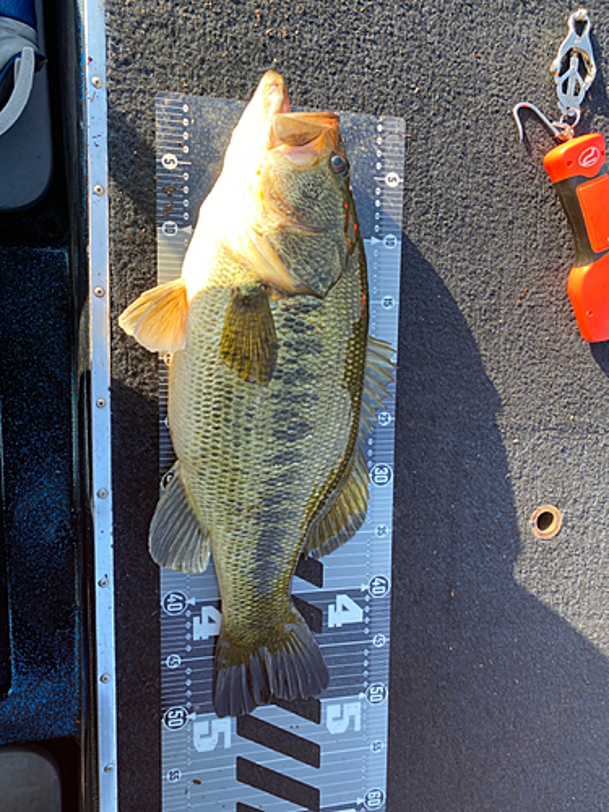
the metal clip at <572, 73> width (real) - 3.4 centimeters
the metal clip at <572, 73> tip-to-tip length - 9.5 centimeters
